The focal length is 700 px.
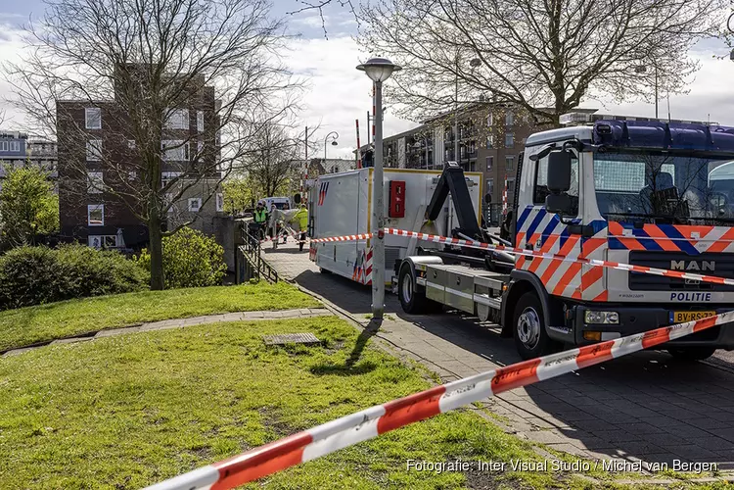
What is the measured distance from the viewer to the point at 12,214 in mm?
34062

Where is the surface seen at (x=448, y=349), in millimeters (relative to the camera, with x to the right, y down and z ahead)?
(974, 1242, 8391)

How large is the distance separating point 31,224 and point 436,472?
4833 centimetres

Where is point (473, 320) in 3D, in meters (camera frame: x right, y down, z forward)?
(1.61, 1.15, 10.66)

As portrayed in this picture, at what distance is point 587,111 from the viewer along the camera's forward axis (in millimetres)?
7848

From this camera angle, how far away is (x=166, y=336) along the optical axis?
29.5ft

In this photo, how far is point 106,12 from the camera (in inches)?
641

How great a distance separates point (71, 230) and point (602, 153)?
4444cm

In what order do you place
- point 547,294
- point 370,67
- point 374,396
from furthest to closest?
point 370,67 > point 547,294 > point 374,396

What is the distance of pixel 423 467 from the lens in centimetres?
426

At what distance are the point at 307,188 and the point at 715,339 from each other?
1346 cm

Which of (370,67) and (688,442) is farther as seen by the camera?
(370,67)

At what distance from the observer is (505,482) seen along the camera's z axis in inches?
161

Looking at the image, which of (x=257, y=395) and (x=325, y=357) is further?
(x=325, y=357)

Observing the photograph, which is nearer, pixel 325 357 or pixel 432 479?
pixel 432 479

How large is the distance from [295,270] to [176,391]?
12.7 metres

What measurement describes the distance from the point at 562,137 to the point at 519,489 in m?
4.25

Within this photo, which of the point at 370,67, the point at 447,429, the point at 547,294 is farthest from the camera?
the point at 370,67

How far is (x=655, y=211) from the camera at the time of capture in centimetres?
675

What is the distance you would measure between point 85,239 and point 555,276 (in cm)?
4428

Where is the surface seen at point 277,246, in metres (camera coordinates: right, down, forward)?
(-3.43, 0.06, 26.98)

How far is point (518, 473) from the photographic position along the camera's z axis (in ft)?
13.7

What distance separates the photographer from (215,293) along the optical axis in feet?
45.4
